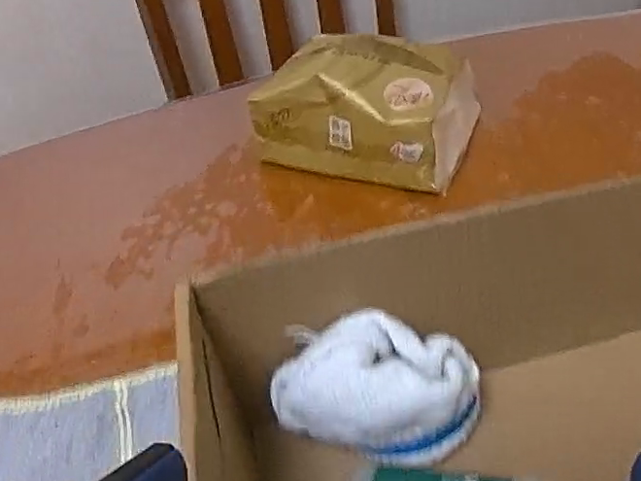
1. Someone says the gold packet at (365,111) is farther from the camera than the rolled white sock at (375,397). Are they right?
(a) no
(b) yes
b
2. Is the open cardboard box at (516,252) closer to the image's right edge than to its left edge?
(a) yes
(b) no
a
3. Suppose a robot drags the open cardboard box at (516,252) a little to the left. Relative to the image, is that toward the centre or away from the centre?
(a) away from the centre
(b) toward the centre
b
4. Under the rule 'ignore the gold packet at (365,111) unless it is the nearer of it and the rolled white sock at (375,397) to the lens', is the gold packet at (365,111) ignored?
(a) no
(b) yes
b
